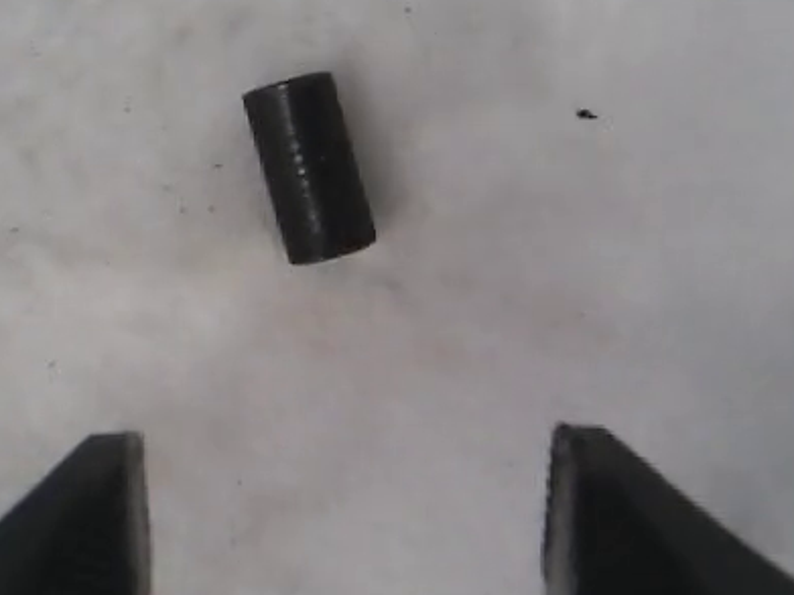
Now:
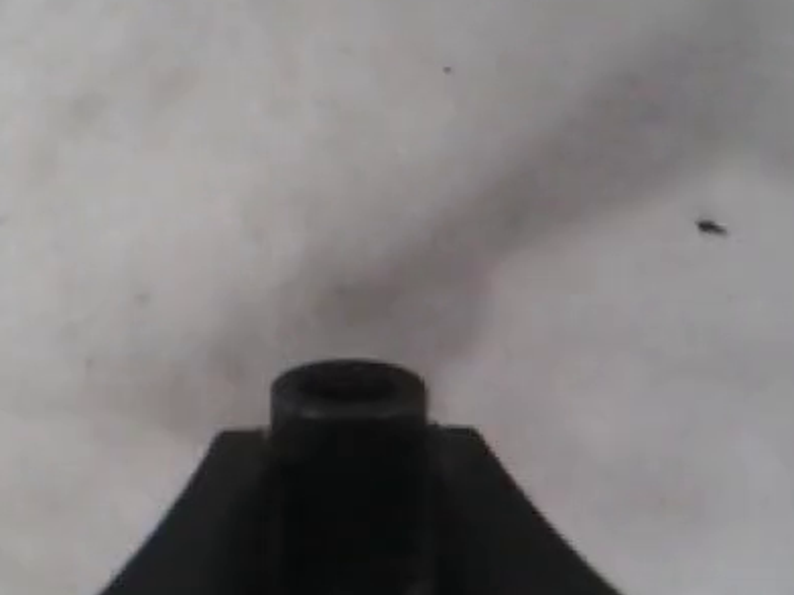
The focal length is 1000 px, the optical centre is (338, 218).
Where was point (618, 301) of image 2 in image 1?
[529, 168]
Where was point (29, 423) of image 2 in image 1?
[141, 254]
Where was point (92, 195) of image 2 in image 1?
[183, 93]
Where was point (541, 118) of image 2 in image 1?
[467, 42]
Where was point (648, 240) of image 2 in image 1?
[545, 125]
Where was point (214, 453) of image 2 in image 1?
on the gripper
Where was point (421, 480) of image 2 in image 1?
on the gripper
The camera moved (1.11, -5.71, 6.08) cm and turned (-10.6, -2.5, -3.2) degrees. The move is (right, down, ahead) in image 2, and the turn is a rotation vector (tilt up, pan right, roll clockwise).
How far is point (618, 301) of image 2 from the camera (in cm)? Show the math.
In image 1: (529, 168)
Lens distortion: small
Corrected for the turn = (529, 168) rotated by (10.6, 2.5, 3.2) degrees = (588, -10)
Shift in y = -10 − 301 = -311 px
Pixels from centre = -10 − 218 = -228 px
Depth = (focal length × move down − pixels from centre × move ahead) / shift = (1000 × (-5.71) − (-228) × 6.08) / (-311) = (-5710 − (-1386.24)) / (-311) = -4323.76 / (-311) = 13.9 cm
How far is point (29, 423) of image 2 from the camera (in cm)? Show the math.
In image 1: (141, 254)
Lens distortion: small
Corrected for the turn = (141, 254) rotated by (10.6, 2.5, 3.2) degrees = (188, 58)
Shift in y = 58 − 423 = -365 px
Pixels from centre = 58 − 218 = -160 px
Depth = (focal length × move down − pixels from centre × move ahead) / shift = (1000 × (-5.71) − (-160) × 6.08) / (-365) = (-5710 − (-972.8)) / (-365) = -4737.2 / (-365) = 13.0 cm
